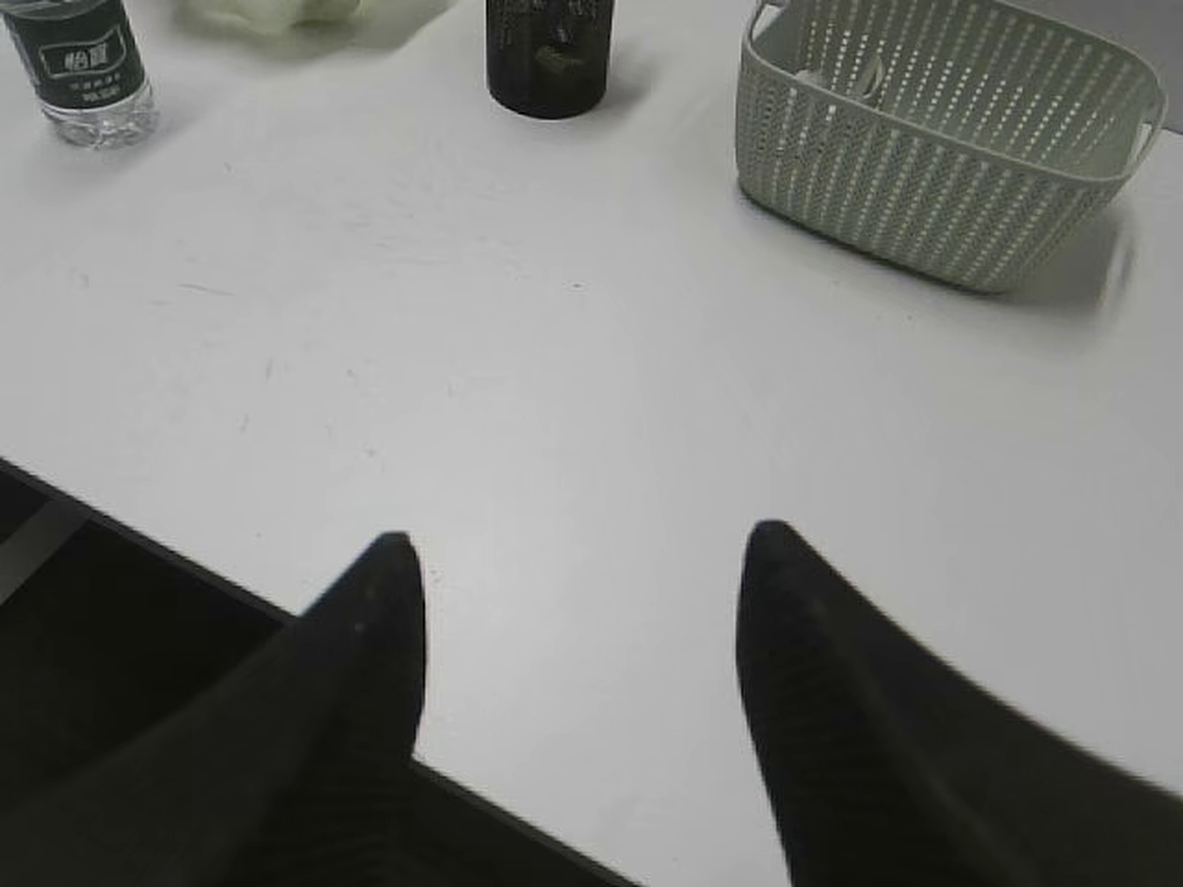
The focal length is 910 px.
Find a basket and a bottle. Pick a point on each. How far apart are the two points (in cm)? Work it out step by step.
Basket: pixel (951, 185), depth: about 44.3 cm
Bottle: pixel (76, 45), depth: about 46.7 cm
Gap in the image plane: about 44.4 cm
Depth gap = 46.7 - 44.3 = 2.4 cm
Total distance = sqrt(gap in the image plane^2 + depth gap^2) = sqrt(44.4^2 + 2.4^2) = 44.5 cm
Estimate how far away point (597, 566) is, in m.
0.376
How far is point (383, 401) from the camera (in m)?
0.422
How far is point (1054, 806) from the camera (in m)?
0.063
